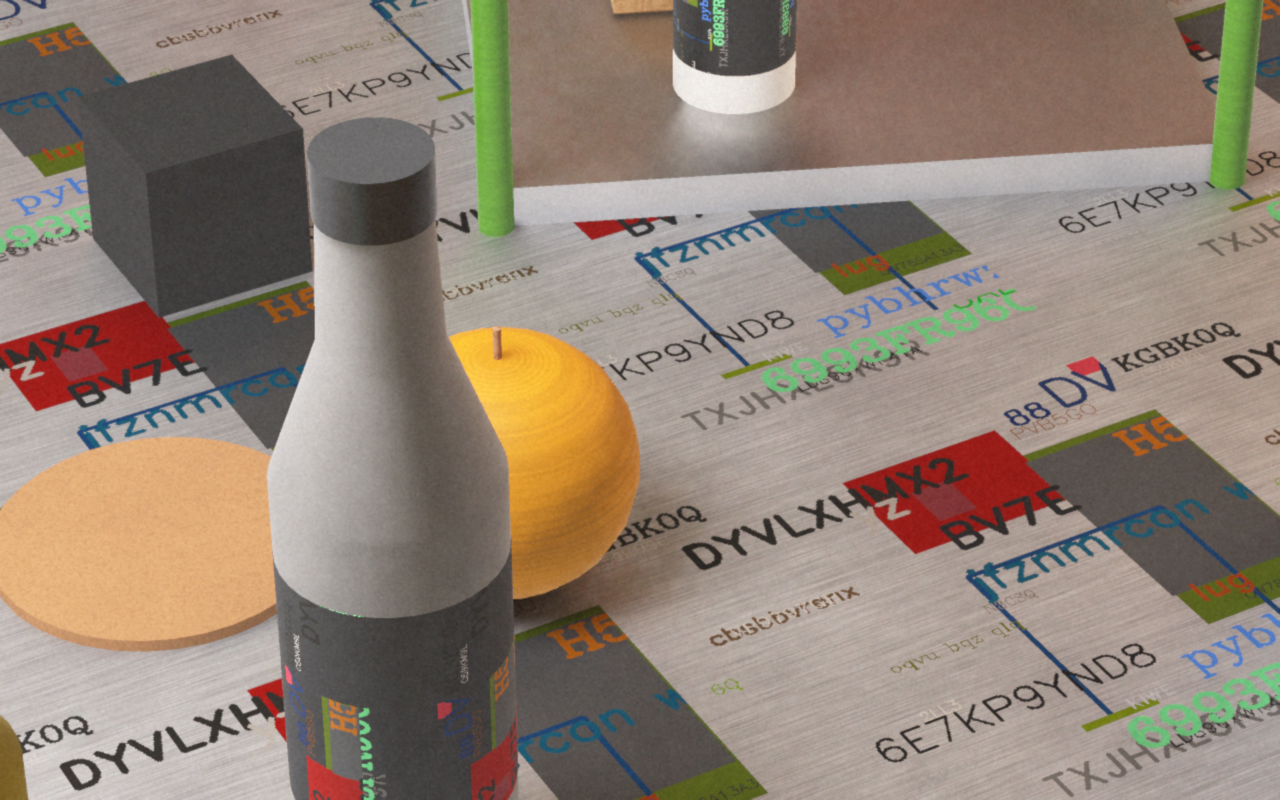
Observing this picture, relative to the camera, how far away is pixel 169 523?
1153 millimetres

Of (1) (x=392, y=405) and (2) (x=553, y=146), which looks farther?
(2) (x=553, y=146)

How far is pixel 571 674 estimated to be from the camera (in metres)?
1.10

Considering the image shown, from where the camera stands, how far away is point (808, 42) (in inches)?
53.85

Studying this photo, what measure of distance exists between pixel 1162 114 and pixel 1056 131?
39 mm

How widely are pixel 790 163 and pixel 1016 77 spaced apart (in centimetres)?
10.0

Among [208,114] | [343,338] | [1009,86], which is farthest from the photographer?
[1009,86]

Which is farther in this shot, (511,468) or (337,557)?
(511,468)

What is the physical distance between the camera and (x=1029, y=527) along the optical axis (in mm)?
1156

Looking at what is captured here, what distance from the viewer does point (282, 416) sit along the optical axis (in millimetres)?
1206

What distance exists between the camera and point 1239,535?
45.37 inches

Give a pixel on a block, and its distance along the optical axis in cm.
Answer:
[196,184], 123.2 cm

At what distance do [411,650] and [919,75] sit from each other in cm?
46.8

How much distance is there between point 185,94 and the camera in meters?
1.26

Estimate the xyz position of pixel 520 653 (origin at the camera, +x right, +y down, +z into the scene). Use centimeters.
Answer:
(-3.5, 7.4, 110.8)

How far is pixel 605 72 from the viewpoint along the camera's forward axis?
1351mm

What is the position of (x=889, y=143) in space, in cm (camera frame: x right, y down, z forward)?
(8.6, -8.8, 131.1)

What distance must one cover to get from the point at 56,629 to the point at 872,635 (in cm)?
23.8
